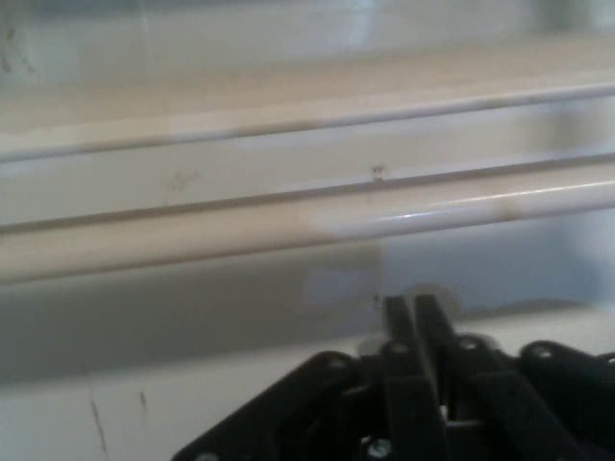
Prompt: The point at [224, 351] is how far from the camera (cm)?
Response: It's roughly 32.9 cm from the lens.

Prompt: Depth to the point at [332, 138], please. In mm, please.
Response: It's roughly 357 mm from the lens.

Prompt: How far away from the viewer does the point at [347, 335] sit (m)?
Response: About 0.332 m from the camera.

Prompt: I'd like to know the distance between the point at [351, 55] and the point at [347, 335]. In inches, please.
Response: Somewhere around 6.6 in.

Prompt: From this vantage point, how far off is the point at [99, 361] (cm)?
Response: I'd say 32.6 cm.

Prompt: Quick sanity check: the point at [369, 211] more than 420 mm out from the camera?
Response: No.

